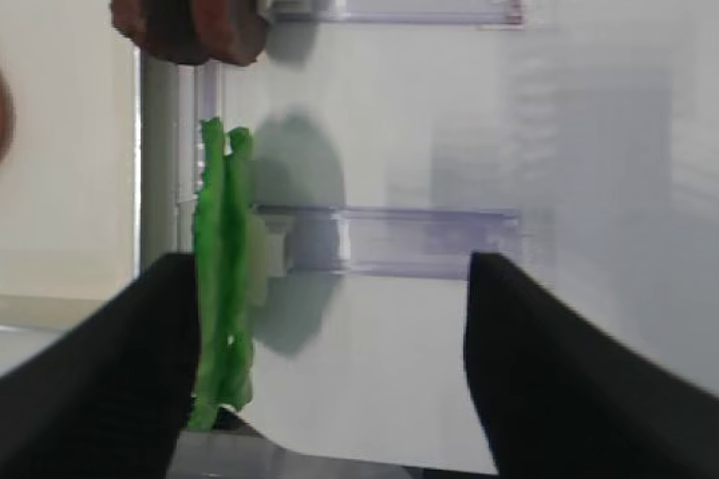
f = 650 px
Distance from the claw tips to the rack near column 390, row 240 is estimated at 8 in.
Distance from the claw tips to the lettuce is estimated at 5 in.
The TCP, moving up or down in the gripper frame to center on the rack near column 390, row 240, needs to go 4 in down.
